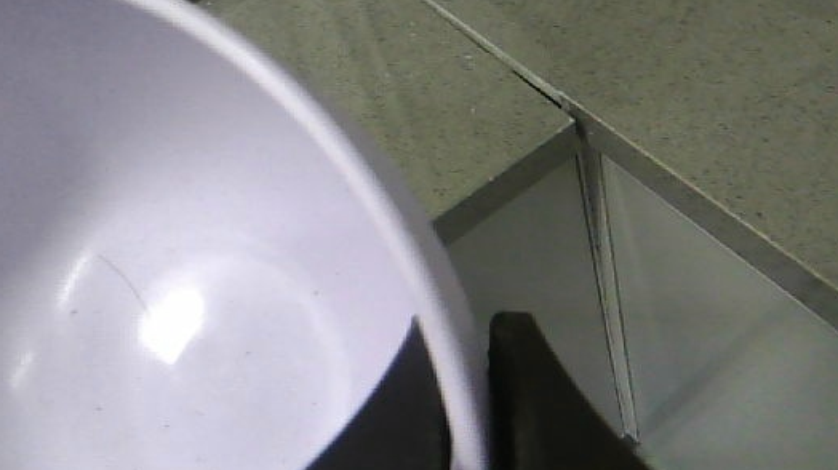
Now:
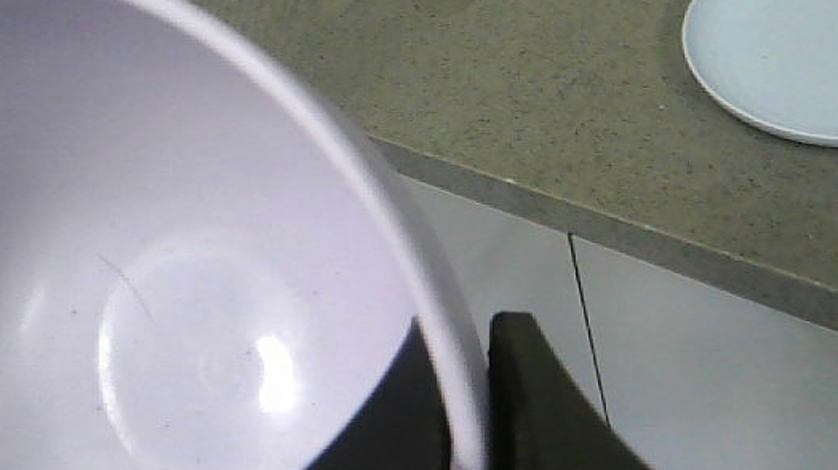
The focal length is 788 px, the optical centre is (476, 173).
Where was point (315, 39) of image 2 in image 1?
[756, 108]
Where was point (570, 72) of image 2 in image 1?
out of view
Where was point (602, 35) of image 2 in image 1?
out of view
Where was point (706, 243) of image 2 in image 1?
out of view
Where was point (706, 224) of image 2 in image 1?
out of view
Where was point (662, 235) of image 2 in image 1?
out of view
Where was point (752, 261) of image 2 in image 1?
out of view
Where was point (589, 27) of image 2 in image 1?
out of view
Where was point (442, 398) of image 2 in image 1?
on the gripper
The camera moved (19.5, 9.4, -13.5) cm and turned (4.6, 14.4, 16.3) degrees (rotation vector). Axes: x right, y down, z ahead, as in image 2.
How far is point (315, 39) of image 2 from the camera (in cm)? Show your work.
Match in image 1: (756, 108)
Lens distortion: small
Corrected for the turn = (756, 108) rotated by (-4.6, -14.4, -16.3) degrees = (530, 128)
Parallax in x = 530 − 315 = 215 px
Pixels from centre = 530 − 476 = 54 px
Depth = (focal length × move right − pixels from centre × move ahead) / parallax = (788 × 19.5 − 54 × (-13.5)) / 215 = (15366 − (-729)) / 215 = 16095 / 215 = 74.9 cm
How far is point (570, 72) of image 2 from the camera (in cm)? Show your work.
Match in image 1: out of view, so can't triangulate
Estimated depth ≈ 64.8 cm
